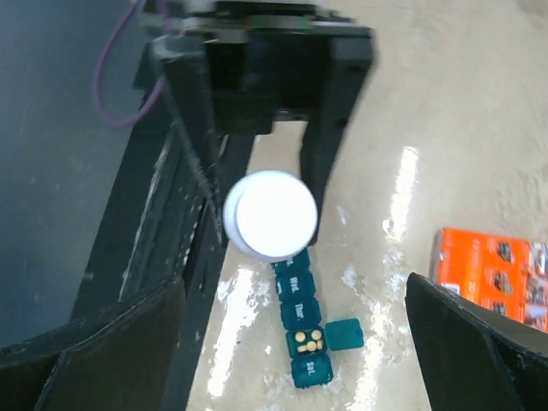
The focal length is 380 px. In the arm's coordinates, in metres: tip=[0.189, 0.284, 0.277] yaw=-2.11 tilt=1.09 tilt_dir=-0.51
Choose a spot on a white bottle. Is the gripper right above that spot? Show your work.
White bottle: at (269, 214)
Going straight down, the gripper lands at: (307, 304)
Offset right in the picture ~ -0.013 m
Offset up in the picture ~ 0.033 m
Picture right, in the arm's axes = (cos(yaw), sin(yaw)) = (cos(-2.11), sin(-2.11)) = (-0.513, -0.858)
Picture up, in the arm's axes = (-sin(yaw), cos(yaw)) = (0.858, -0.513)
Move = offset right * picture right + offset up * picture up = -0.013 * (-0.513, -0.858) + 0.033 * (0.858, -0.513) = (0.035, -0.006) m
New position = tip + move = (0.189, 0.284) + (0.035, -0.006) = (0.224, 0.278) m
Length of the move = sqrt(0.035**2 + (-0.006)**2) = 0.036 m
Lined up (within 0.02 m)? 0.036 >= 0.02, so no
